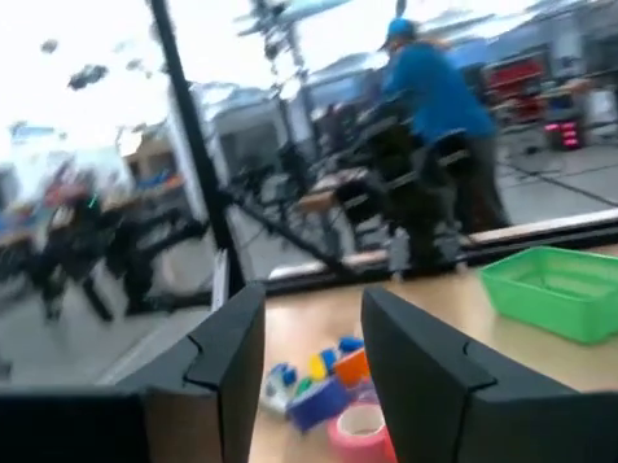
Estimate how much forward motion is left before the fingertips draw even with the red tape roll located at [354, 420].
21.1 cm
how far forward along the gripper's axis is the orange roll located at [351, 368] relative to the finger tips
26.7 cm
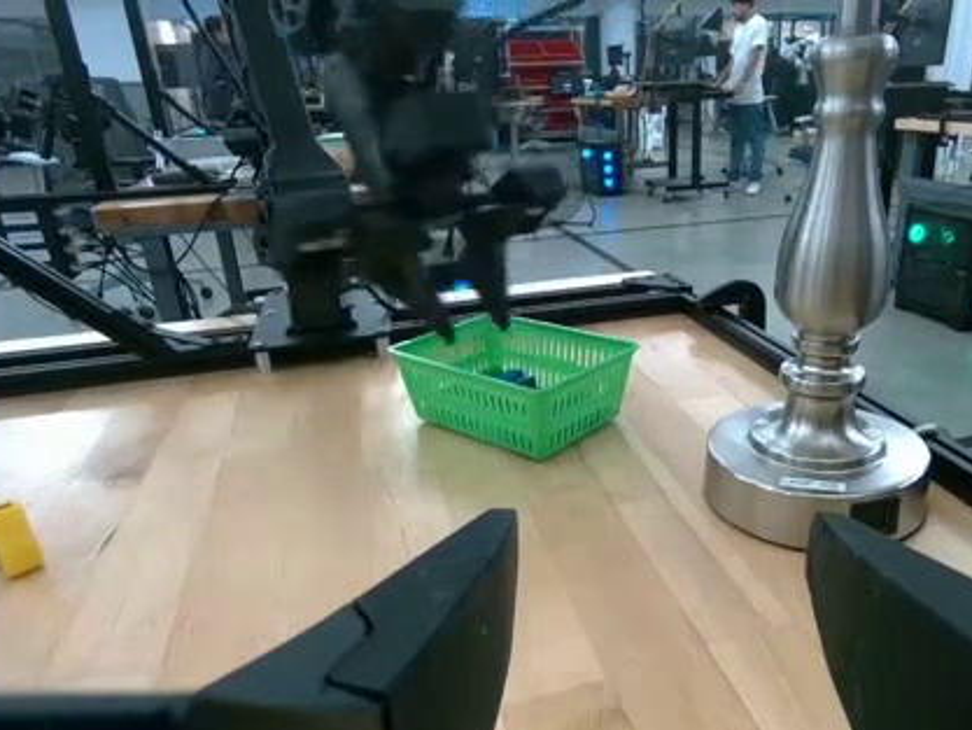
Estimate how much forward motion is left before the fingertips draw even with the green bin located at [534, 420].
35.7 cm
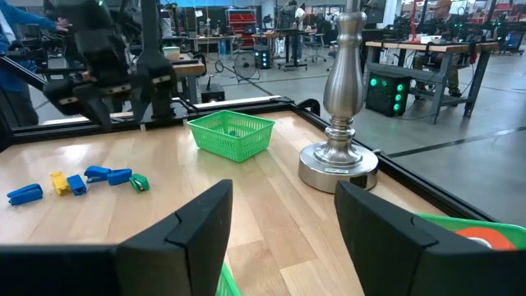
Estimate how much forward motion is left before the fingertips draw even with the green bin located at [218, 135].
38.4 cm
